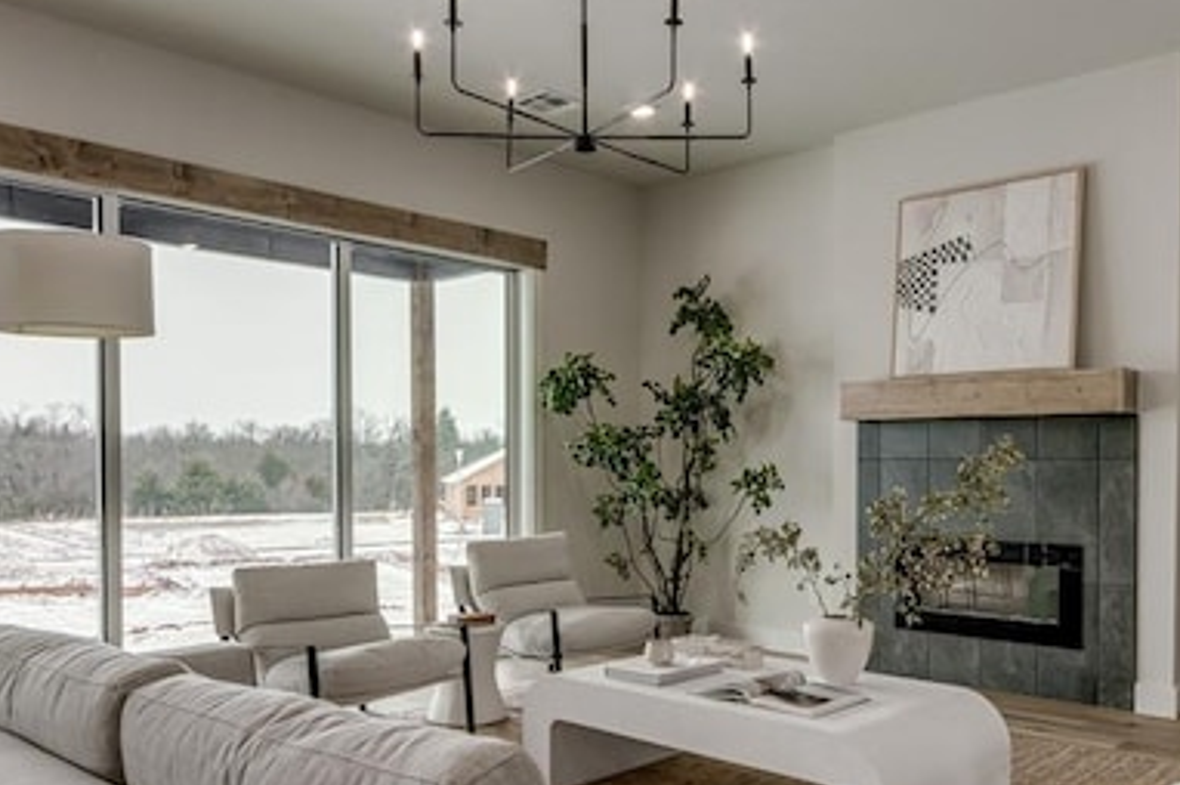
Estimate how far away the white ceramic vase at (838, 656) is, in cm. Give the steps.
Edge pixels: (840, 617), (840, 687)
Real size ≈ 23.0 cm
Apparent size = 687 - 617 = 70 px
Focal length ≈ 1050 px
Distance from the camera = focal length × real size / apparent size = 1050 × 23.0 / 70 = 345.0 cm
